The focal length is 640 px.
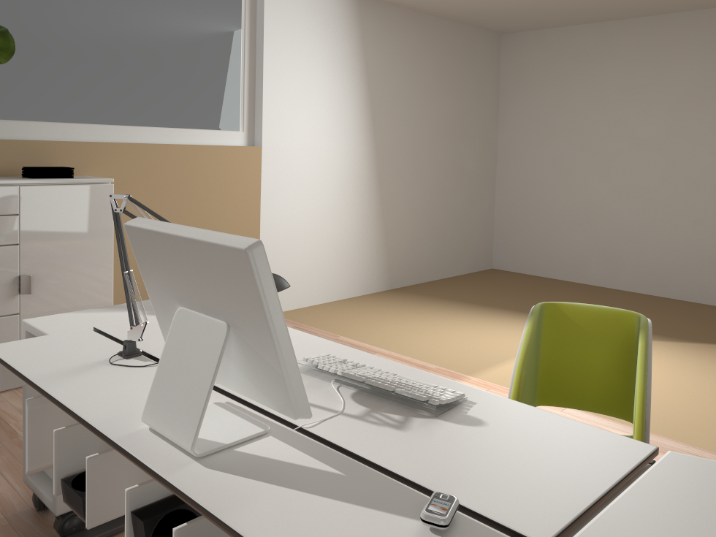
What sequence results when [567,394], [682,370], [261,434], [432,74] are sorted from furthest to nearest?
[432,74], [682,370], [567,394], [261,434]

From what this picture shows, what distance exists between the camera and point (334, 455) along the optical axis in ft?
4.29

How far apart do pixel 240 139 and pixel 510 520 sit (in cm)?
407

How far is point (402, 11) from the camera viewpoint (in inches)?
224

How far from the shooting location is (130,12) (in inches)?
158

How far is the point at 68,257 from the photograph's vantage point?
353cm

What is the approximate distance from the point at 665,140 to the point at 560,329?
4.57m

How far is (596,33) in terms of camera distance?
6.17 metres

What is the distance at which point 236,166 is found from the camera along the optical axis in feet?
15.3

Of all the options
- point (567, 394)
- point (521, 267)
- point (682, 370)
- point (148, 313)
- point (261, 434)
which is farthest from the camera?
point (521, 267)

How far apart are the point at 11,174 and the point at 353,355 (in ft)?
8.79

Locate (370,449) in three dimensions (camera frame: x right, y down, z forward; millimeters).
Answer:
(25, 357, 1338)

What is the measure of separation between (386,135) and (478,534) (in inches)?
196

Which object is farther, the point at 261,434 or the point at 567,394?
the point at 567,394

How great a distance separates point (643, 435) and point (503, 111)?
5.82 meters

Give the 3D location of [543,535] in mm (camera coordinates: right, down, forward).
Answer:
(289, 414, 1068)

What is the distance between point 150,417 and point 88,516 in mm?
277

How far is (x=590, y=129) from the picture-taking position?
250 inches

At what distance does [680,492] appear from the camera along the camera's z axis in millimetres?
1210

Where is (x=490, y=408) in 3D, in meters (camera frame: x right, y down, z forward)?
(0.31, 0.32, 1.56)

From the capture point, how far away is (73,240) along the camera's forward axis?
139 inches

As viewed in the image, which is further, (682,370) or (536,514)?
(682,370)

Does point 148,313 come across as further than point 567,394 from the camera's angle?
Yes
